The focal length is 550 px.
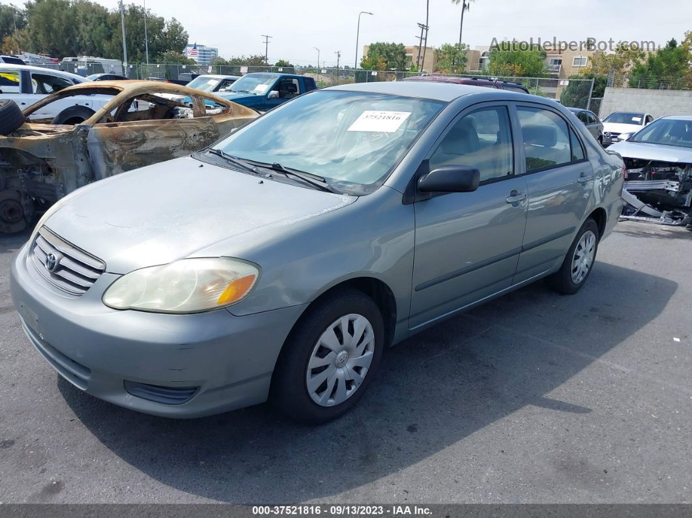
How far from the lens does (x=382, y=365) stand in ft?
11.8

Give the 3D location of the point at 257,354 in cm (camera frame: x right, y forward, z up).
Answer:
(-39, 246, -42)

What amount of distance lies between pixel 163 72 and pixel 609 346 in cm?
3775

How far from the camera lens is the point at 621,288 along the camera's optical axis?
5.43m

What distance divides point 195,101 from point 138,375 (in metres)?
5.71

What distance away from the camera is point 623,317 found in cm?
469

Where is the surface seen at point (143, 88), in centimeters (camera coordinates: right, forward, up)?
(-249, 679, 210)

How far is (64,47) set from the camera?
61.9m

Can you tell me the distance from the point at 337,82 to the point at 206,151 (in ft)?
99.2

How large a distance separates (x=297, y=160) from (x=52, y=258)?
4.89ft

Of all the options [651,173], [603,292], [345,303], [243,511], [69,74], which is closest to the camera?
[243,511]

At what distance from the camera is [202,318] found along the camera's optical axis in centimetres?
232

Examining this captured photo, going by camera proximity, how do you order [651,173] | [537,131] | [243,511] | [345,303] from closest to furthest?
1. [243,511]
2. [345,303]
3. [537,131]
4. [651,173]

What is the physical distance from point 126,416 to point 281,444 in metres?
0.86

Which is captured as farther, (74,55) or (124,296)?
(74,55)

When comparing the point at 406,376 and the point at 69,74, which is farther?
the point at 69,74

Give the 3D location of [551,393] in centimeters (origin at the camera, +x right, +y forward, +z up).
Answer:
(127, 341, -83)

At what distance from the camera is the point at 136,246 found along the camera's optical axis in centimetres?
253

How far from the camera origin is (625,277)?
19.0ft

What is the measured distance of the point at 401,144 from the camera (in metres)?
3.29

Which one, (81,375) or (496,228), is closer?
(81,375)

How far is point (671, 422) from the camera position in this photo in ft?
10.5

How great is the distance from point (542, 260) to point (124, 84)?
550 centimetres
